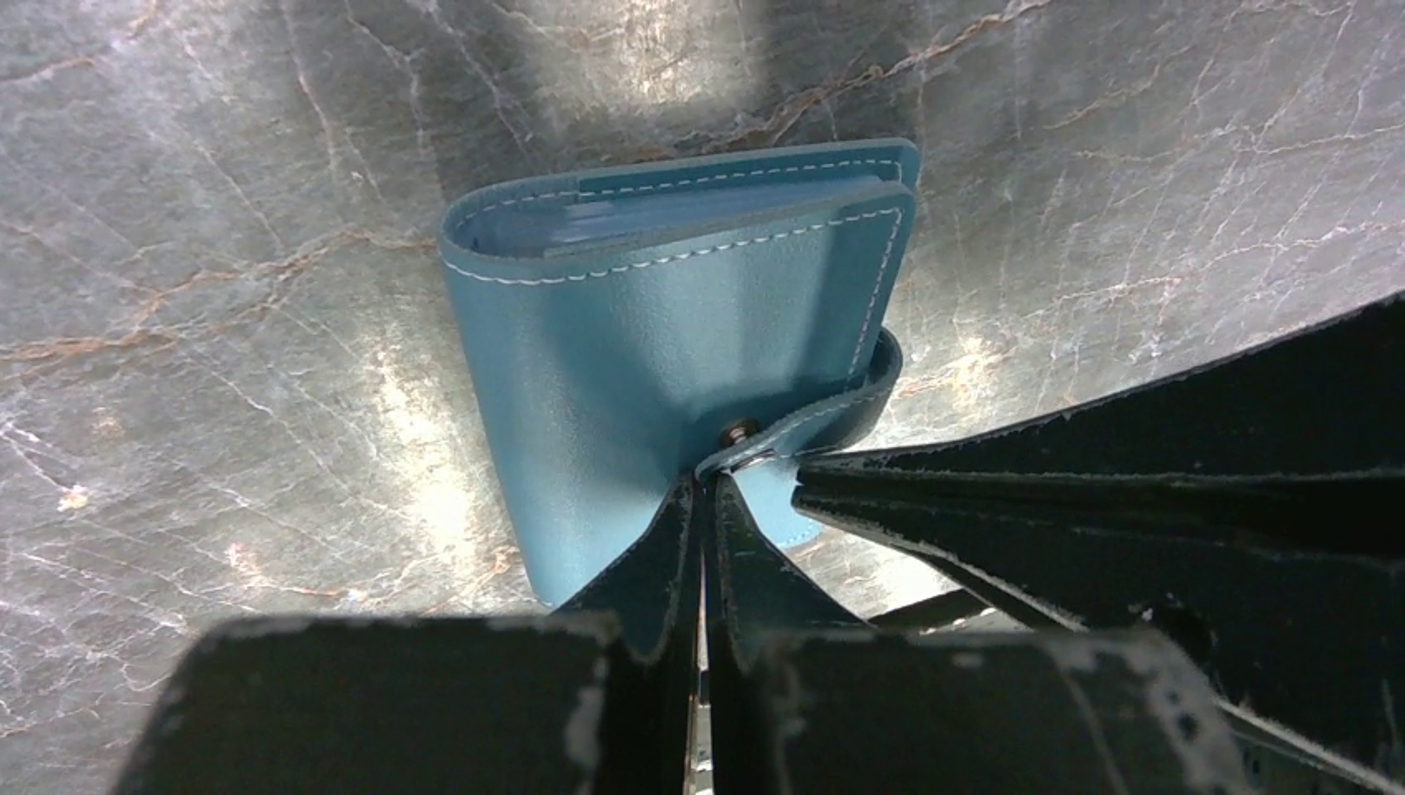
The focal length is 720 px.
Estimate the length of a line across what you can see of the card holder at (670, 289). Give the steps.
Physical size ≈ 7.3 cm
Edge pixels: (480, 406), (887, 303)
Size in pixels = √((887 − 480)² + (406 − 303)²) = 420 px
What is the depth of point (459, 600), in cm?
18.2
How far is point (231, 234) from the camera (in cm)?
9.9
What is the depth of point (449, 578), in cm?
17.4
